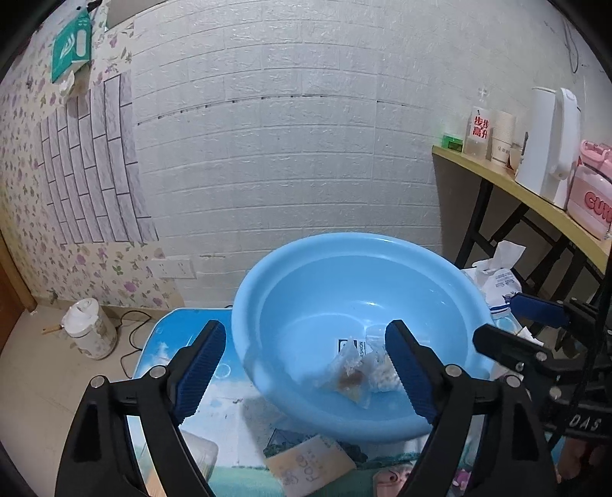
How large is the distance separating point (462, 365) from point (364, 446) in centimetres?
11.8

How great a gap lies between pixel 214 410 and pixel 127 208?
2.419ft

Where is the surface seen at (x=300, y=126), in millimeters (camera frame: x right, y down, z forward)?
(-12, -342, 537)

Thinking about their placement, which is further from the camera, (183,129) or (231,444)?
(183,129)

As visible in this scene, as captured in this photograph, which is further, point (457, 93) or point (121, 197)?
point (121, 197)

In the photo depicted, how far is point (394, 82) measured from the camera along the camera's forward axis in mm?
462

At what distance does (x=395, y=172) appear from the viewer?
2.031 ft

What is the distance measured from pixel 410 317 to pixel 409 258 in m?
0.078

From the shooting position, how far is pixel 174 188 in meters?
0.602

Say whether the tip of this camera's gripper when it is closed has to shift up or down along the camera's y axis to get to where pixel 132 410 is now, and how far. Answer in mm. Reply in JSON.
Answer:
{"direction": "down", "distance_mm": 18}

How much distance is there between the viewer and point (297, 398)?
130 mm

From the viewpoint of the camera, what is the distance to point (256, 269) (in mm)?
241

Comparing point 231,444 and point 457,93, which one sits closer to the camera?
point 231,444

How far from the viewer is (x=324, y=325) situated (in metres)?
0.291

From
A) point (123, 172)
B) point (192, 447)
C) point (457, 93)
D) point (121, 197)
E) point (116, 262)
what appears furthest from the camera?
point (116, 262)

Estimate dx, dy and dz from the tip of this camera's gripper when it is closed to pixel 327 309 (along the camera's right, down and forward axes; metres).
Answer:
(0.030, 0.032, 0.176)

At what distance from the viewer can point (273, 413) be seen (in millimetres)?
198

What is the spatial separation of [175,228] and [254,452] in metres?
0.696

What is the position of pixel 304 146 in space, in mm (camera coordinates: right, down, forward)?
(-3, -297, 570)

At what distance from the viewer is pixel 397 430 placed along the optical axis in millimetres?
105

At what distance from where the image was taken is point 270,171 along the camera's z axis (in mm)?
605

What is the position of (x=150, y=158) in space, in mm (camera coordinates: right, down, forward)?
(-455, -296, 537)

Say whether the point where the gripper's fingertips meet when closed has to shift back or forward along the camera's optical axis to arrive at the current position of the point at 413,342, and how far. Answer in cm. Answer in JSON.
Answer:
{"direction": "back", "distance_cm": 4.5}

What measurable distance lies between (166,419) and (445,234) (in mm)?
905

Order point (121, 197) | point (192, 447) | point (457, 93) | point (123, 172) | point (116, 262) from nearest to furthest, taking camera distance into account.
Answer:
point (192, 447)
point (457, 93)
point (123, 172)
point (121, 197)
point (116, 262)

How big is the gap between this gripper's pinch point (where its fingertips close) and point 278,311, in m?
0.133

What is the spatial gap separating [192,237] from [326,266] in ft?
1.857
